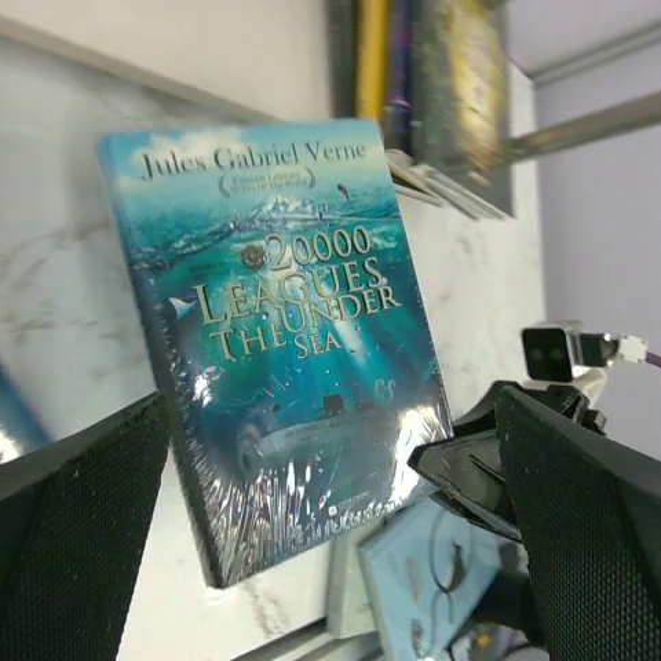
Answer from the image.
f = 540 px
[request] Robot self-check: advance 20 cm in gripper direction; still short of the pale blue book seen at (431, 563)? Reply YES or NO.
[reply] NO
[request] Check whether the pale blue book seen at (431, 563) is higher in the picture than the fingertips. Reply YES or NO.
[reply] NO
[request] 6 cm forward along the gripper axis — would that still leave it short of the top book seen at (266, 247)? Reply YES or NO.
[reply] YES
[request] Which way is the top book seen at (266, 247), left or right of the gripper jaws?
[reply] left
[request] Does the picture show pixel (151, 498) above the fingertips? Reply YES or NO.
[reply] NO
